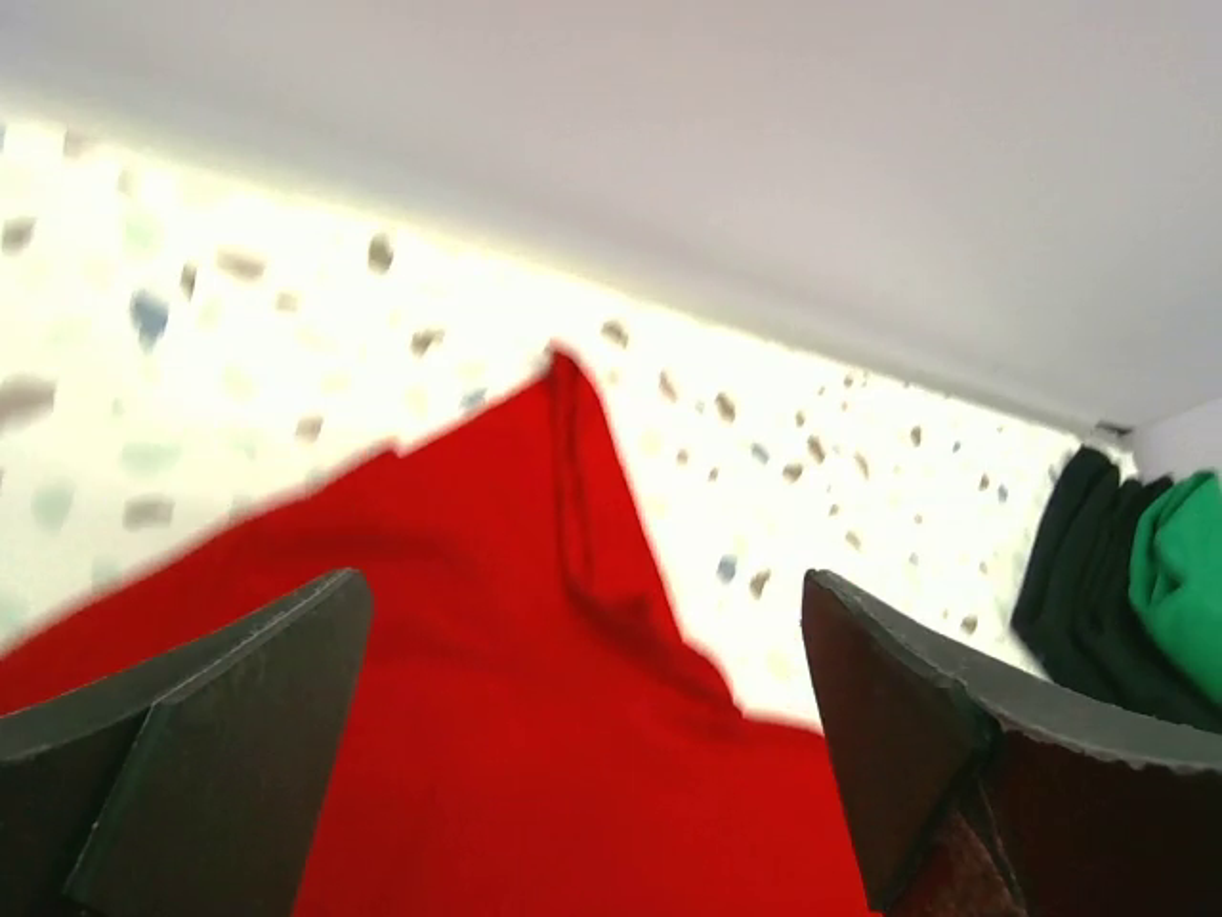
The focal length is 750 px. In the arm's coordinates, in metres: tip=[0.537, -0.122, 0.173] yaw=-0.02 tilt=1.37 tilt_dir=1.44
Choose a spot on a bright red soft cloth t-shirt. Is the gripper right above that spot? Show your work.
Bright red soft cloth t-shirt: pixel (548, 759)
Where the gripper would land: (382, 713)
Gap right in the picture: about 0.066 m
Gap up in the picture: about -0.012 m
Picture right, in the arm's axes = (cos(yaw), sin(yaw)) = (cos(-0.02), sin(-0.02)) = (1.000, -0.020)
Picture up, in the arm's axes = (-sin(yaw), cos(yaw)) = (0.020, 1.000)
Move = gap right * picture right + gap up * picture up = 0.066 * (1.000, -0.020) + (-0.012) * (0.020, 1.000) = (0.066, -0.013) m
Target = tip + move = (0.537, -0.122) + (0.066, -0.013) = (0.603, -0.135) m
Distance to move = sqrt(0.066^2 + (-0.013)^2) = 0.067 m
Lined up (within 0.02 m)? 0.067 >= 0.02, so no
